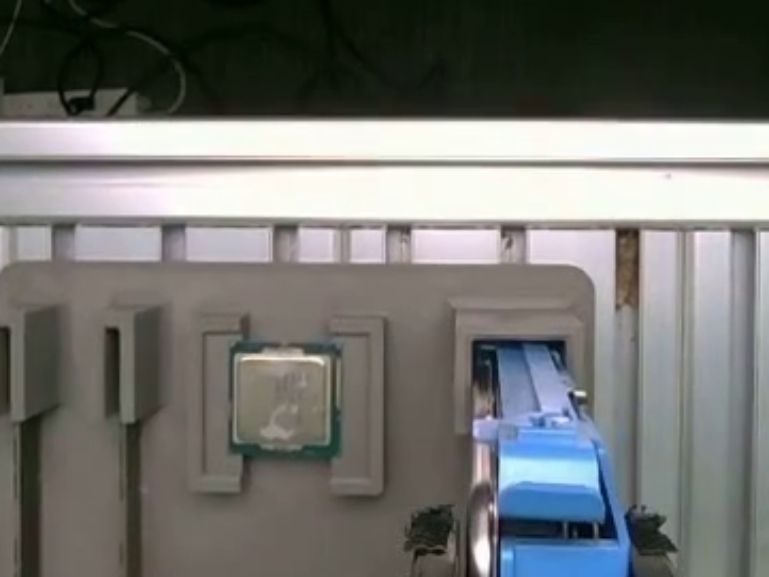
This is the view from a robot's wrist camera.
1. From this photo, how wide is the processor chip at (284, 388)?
0.035 m
